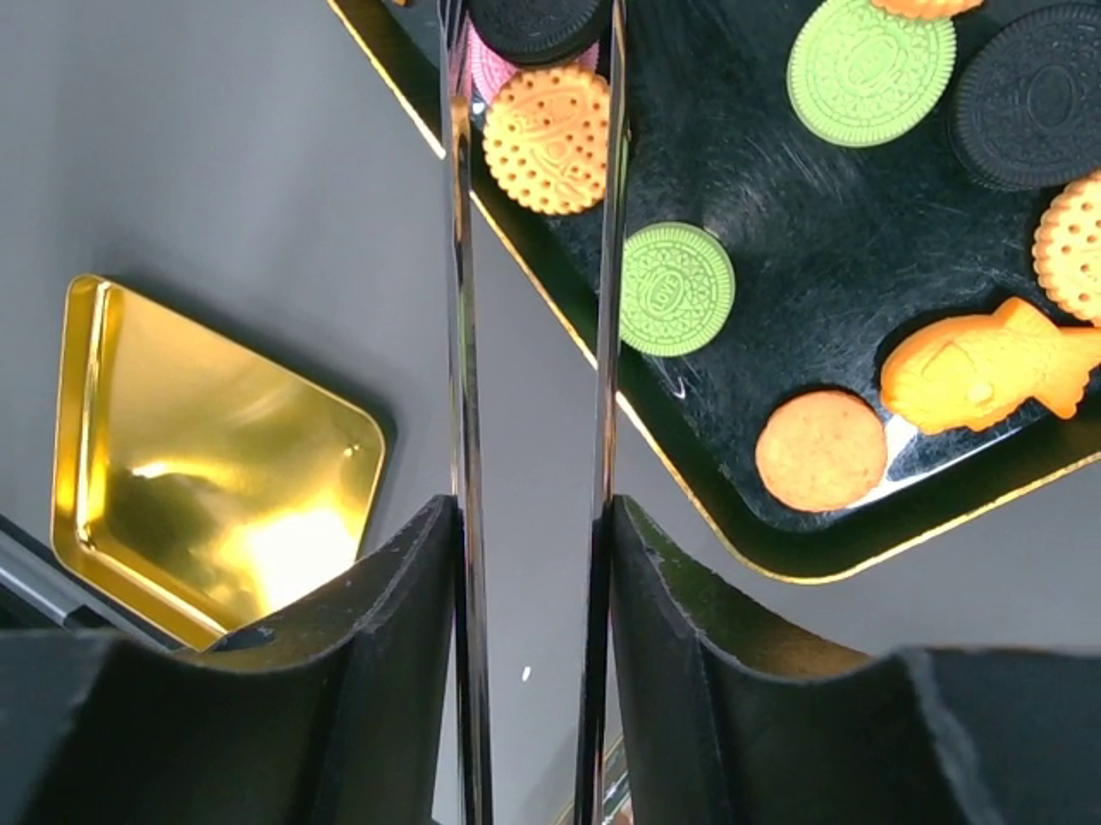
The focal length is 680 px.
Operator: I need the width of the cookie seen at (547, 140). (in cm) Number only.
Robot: 4.1
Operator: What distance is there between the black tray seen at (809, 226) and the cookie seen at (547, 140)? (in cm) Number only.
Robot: 9.0
